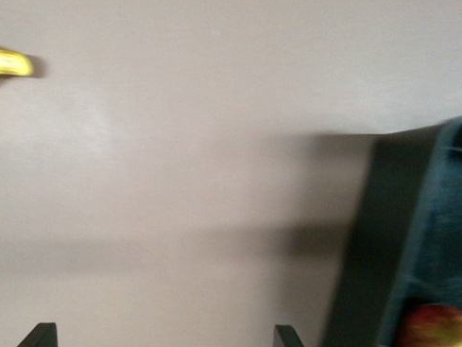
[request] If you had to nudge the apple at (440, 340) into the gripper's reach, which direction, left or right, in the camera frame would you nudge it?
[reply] left
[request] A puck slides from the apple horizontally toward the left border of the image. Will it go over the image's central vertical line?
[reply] yes
